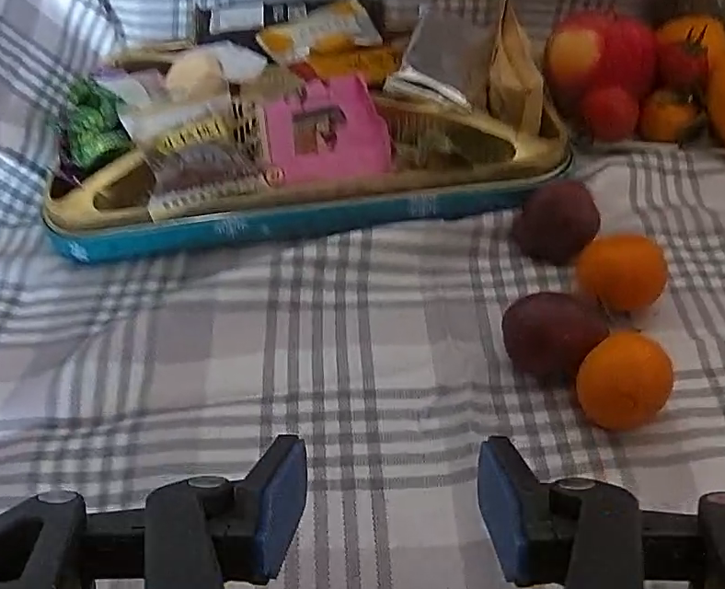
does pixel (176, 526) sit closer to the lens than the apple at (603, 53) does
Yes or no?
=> yes
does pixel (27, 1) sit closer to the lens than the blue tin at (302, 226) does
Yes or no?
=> no
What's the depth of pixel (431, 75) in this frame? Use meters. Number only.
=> 0.388
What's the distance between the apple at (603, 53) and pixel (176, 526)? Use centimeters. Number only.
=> 37.6
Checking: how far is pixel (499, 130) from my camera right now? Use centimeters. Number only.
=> 35.8
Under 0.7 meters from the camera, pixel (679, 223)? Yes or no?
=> yes
